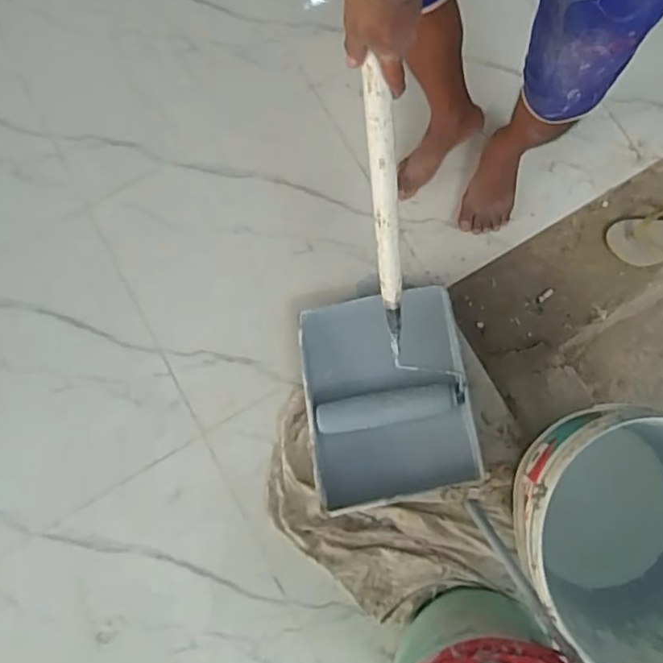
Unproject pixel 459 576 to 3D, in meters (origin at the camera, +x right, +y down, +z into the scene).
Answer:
(0.225, 0.406, 1.094)

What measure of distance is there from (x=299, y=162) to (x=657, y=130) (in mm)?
726

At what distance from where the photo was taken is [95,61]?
1304 millimetres

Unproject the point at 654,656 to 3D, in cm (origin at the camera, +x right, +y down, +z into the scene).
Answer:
(41.6, 41.1, 80.1)

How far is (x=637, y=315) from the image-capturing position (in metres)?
1.280

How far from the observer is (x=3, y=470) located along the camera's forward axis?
4.129 ft

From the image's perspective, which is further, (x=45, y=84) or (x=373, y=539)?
(x=45, y=84)

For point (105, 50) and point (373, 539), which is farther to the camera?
point (105, 50)

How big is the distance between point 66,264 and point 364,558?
0.751 m

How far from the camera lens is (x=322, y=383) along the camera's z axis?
1.130 m

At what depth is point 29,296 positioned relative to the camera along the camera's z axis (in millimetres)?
1231

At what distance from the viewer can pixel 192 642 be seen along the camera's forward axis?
3.850 feet

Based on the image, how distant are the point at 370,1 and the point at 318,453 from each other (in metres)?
0.768

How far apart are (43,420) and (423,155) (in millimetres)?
842

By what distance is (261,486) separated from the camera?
1182mm

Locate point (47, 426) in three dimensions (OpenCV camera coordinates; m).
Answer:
(-0.496, 0.159, 1.264)

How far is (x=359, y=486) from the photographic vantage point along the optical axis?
3.554 ft

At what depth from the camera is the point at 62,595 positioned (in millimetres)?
1218

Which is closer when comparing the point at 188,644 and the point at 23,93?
the point at 188,644

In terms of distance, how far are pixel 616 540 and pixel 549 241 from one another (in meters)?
0.554

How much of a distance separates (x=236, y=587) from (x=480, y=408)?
52.3 centimetres
